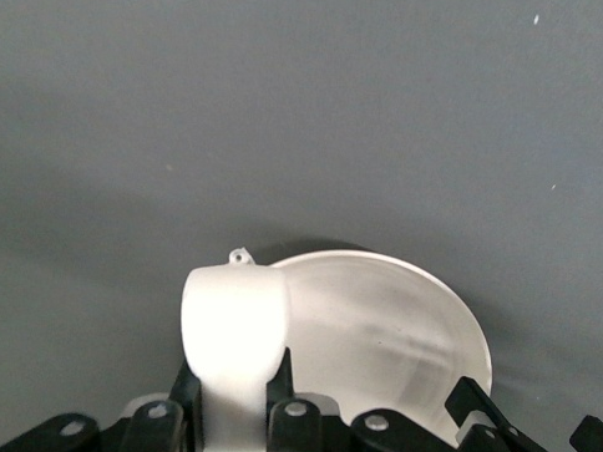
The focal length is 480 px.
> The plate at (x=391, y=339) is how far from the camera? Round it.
Looks like 13 inches.
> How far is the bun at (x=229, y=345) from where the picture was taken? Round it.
Close to 6 inches.
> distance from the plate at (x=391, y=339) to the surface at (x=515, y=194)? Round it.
Best guess: 5 inches.
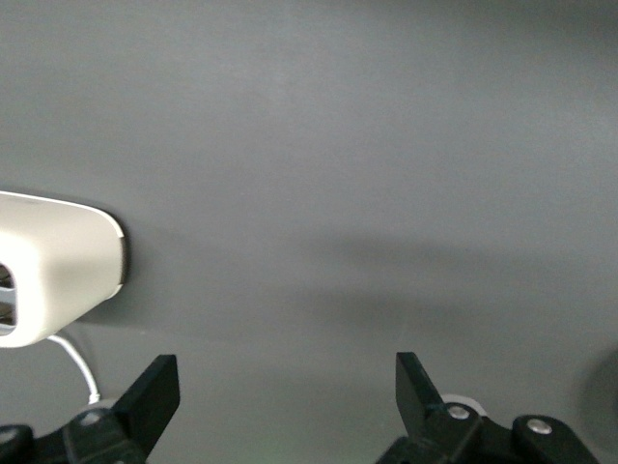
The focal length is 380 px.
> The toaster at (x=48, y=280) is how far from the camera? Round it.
Looks like 15 inches.
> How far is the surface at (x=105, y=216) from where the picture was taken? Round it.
Close to 20 inches.
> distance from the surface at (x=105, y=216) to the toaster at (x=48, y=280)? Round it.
Best guess: 5 inches.
